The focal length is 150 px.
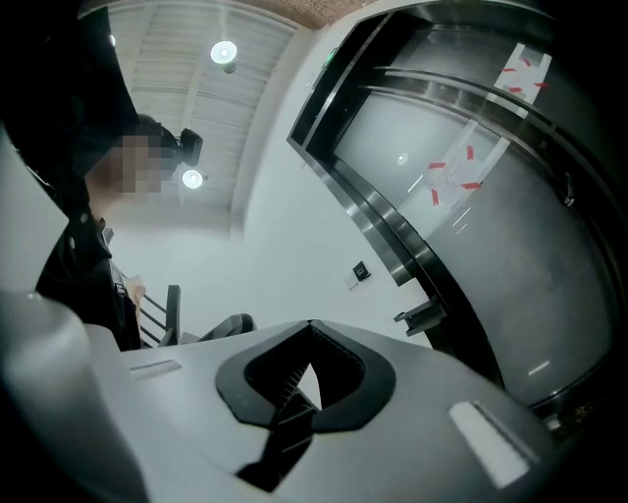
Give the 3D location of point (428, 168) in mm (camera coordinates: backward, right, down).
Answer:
(-652, 644, -456)

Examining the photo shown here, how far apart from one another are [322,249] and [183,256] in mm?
4123

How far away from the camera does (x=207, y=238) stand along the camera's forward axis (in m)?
3.869

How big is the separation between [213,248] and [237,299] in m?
1.724

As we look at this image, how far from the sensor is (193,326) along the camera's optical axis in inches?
95.41

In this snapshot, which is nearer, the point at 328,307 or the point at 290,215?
the point at 328,307

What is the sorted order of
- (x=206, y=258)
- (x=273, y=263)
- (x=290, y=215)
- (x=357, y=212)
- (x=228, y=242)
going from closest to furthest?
(x=357, y=212)
(x=290, y=215)
(x=273, y=263)
(x=206, y=258)
(x=228, y=242)

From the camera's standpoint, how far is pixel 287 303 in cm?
155.9

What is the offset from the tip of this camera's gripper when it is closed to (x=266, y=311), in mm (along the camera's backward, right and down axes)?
(-2046, -735, 921)

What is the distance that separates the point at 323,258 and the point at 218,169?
4.924 metres

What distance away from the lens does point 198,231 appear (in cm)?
386.6

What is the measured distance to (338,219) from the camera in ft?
3.294

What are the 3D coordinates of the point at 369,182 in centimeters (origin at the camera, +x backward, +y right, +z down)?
(-99.8, 40.7, -49.4)

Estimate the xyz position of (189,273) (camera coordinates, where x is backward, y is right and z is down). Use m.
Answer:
(-3.037, -3.091, 0.602)

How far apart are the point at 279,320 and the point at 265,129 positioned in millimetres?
4559

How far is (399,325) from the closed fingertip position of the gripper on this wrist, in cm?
71.2

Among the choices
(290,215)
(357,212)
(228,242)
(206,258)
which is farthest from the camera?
(228,242)

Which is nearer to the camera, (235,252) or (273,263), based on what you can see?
(273,263)

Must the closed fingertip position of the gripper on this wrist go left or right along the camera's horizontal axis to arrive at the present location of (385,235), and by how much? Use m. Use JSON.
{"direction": "right", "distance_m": 0.376}

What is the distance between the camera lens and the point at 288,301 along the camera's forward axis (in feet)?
5.047

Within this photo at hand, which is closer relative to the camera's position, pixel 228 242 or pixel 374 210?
pixel 374 210

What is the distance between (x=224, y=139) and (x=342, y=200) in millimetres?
4732

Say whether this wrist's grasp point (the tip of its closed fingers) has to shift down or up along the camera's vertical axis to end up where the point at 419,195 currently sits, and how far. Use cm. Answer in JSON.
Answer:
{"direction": "up", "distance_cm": 35.5}

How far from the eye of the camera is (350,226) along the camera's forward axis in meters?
0.906

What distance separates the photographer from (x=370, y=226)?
0.730 metres

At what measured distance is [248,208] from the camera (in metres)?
3.754

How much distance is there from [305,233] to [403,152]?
3.244 feet
